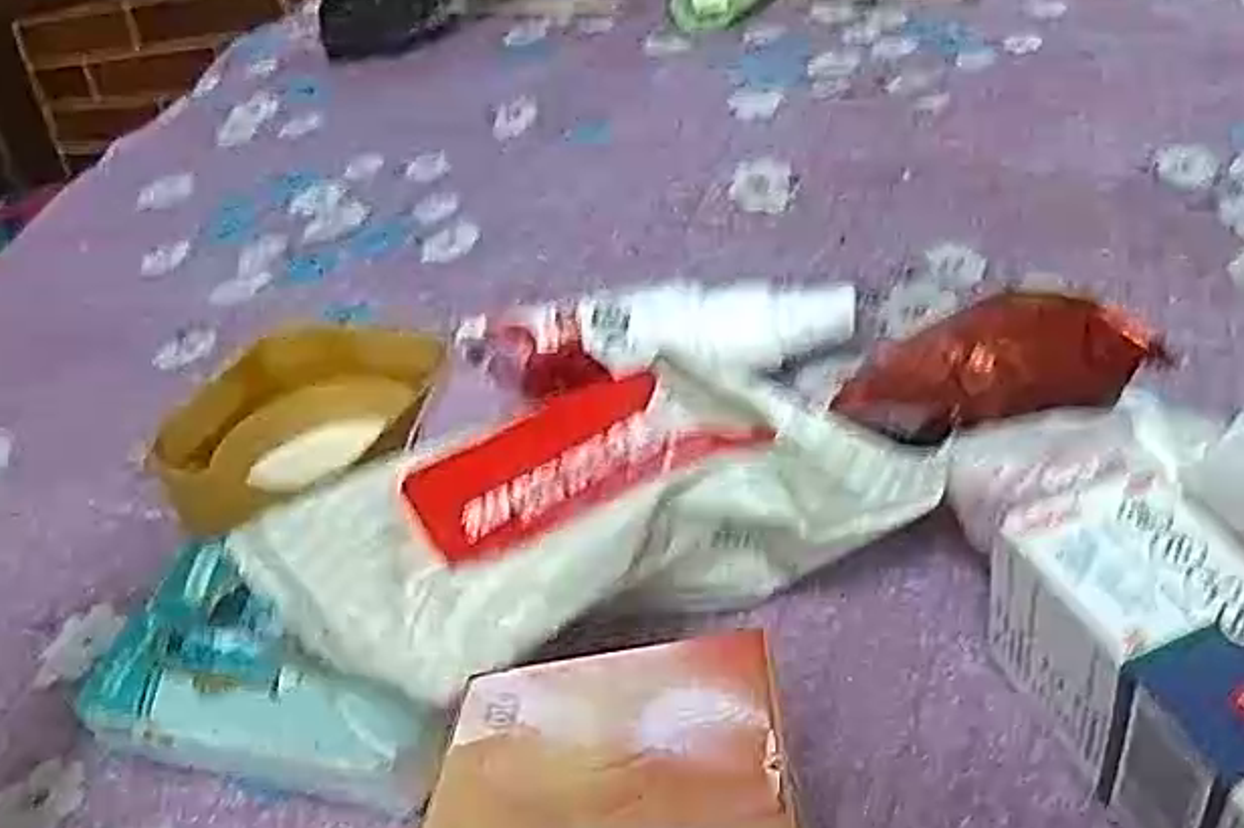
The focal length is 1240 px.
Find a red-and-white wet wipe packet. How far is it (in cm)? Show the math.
Position in the image: (667, 487)
Edge pixels: (285, 623), (859, 430)
Apparent size = √((859 - 285)² + (623 - 430)²) = 606 px
True size ≈ 11.3 cm
Distance = focal length · true size / apparent size = 1240 · 11.3 / 606 = 23.1 cm
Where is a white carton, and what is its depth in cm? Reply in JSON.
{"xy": [1216, 723], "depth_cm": 16.6}
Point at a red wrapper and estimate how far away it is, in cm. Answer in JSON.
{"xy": [1014, 350], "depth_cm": 25.6}
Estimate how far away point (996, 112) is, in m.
0.415
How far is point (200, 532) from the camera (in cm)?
28.3
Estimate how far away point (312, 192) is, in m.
0.455
